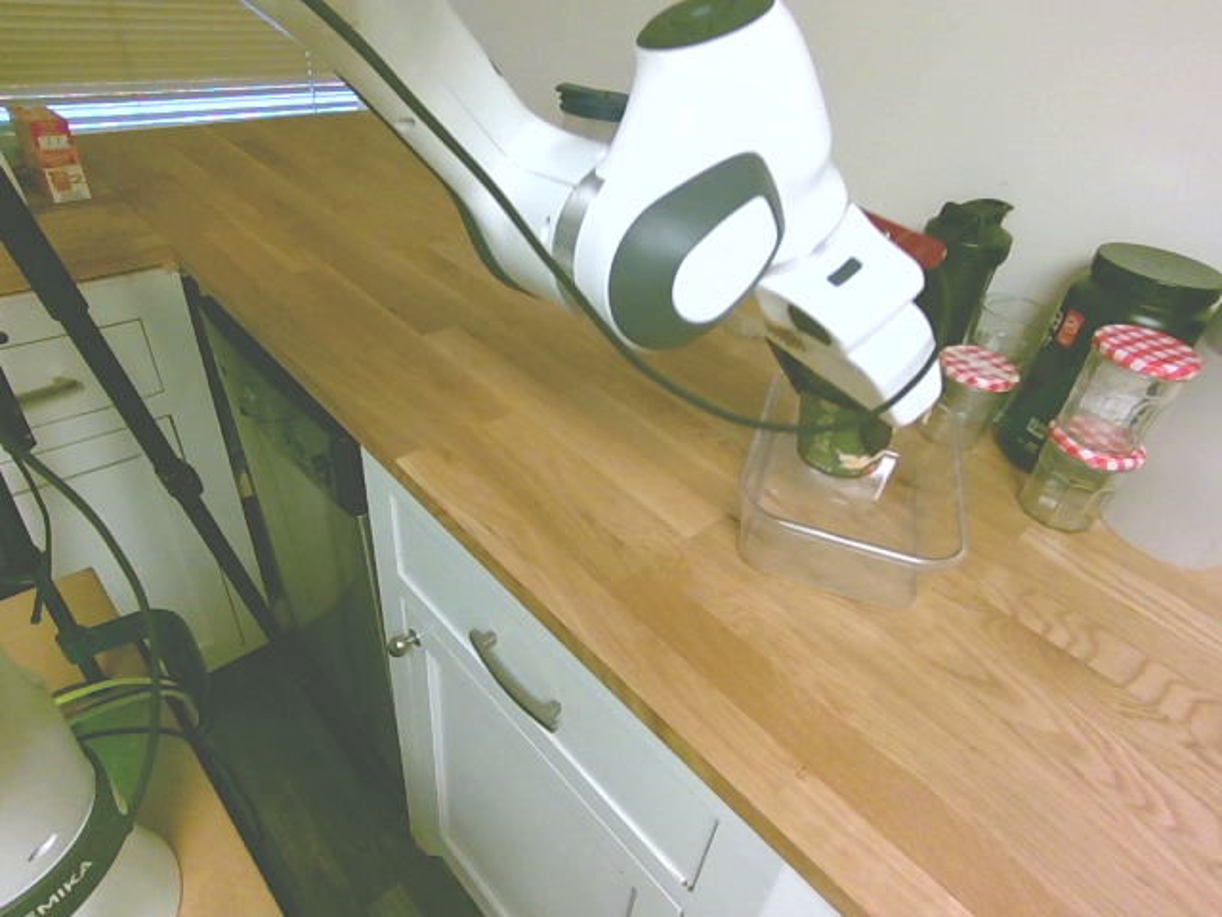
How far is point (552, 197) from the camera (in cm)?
38.9
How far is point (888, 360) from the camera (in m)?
0.432
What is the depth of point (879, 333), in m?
0.431
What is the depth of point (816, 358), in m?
0.513
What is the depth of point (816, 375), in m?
0.614
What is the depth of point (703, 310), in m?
0.377
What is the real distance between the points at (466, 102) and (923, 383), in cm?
30.3
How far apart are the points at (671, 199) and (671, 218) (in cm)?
0.9
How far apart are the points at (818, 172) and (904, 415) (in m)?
0.157
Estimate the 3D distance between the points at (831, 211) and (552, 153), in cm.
15.8
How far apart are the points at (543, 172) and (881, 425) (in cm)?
30.5
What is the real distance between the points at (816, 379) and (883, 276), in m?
0.203
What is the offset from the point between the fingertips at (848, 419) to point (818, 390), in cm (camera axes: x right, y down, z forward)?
-2.1, -2.5, 1.6
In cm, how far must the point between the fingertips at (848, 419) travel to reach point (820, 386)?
3.7
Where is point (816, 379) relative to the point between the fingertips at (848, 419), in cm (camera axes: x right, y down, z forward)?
-2.5, -3.3, 0.6
